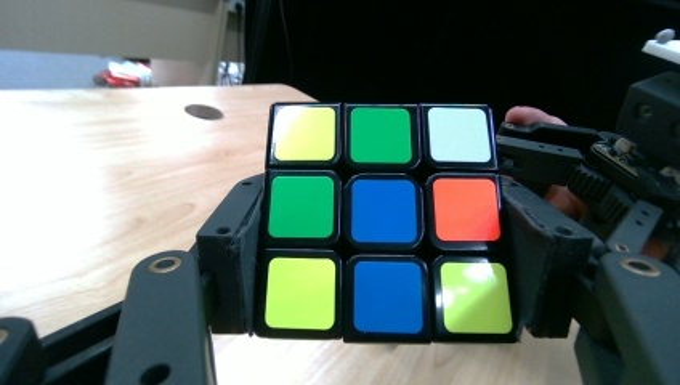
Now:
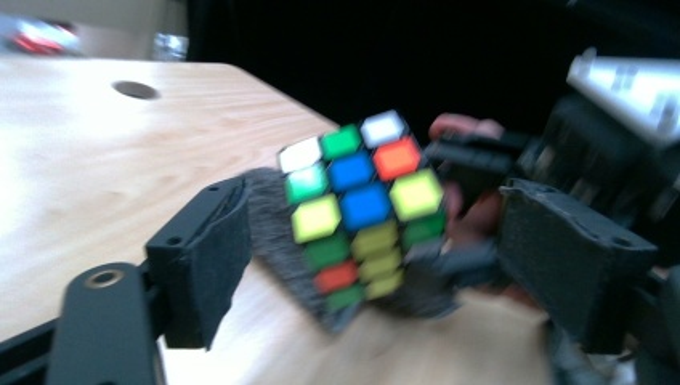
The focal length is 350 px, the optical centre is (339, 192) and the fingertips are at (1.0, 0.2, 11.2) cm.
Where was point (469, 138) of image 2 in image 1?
[534, 125]
